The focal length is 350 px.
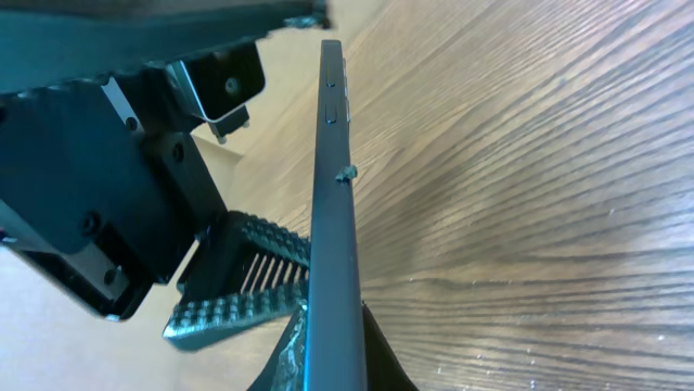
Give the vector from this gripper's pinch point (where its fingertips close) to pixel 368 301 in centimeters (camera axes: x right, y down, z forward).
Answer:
(2.1, 5.6, 20.3)

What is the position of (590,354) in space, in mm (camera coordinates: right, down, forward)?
(112, 72, 157)

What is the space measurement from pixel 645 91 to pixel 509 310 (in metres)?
0.130

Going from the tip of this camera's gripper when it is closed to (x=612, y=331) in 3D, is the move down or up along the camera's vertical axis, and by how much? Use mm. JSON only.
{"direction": "down", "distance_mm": 26}

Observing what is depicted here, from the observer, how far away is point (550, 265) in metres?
0.184

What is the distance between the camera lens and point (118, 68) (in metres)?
0.079

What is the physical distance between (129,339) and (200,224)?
704mm

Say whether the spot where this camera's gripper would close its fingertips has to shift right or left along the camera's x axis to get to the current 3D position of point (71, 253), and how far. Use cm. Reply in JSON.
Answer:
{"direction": "left", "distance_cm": 9.1}

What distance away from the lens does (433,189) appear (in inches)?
10.84

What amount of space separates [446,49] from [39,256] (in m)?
0.316

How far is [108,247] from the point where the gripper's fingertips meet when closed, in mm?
98

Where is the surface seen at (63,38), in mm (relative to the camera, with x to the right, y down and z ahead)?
(-57, -32, 71)

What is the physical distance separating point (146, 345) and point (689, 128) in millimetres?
859

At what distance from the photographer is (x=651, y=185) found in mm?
158

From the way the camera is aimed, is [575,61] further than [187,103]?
Yes

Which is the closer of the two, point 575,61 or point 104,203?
point 104,203

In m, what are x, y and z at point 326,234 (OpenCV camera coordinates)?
(-0.004, 0.010, 0.086)

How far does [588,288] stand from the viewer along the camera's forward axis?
166mm

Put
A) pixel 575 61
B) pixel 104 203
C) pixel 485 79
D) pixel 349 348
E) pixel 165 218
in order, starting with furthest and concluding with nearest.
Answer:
pixel 485 79 → pixel 575 61 → pixel 165 218 → pixel 104 203 → pixel 349 348

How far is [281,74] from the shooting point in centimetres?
61.5

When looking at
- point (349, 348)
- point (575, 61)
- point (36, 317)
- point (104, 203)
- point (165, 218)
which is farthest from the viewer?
point (36, 317)

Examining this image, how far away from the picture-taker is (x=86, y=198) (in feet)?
0.390

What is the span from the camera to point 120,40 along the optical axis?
0.073 meters

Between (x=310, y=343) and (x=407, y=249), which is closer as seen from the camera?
(x=310, y=343)

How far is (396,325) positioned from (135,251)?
19.0cm

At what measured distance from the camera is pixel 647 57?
6.89 inches

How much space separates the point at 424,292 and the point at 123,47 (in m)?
0.227
